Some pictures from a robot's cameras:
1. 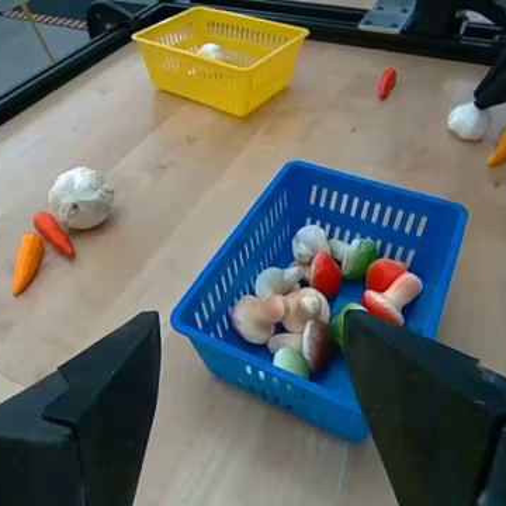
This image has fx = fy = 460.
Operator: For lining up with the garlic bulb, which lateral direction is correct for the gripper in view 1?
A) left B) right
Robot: A)
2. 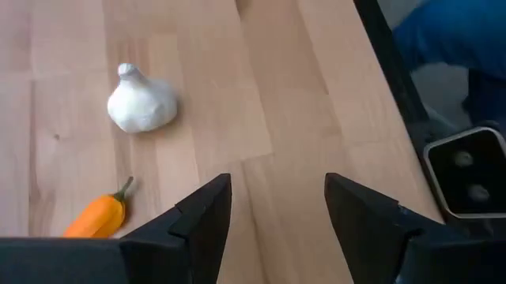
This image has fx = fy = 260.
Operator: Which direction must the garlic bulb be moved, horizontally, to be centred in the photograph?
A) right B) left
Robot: A)
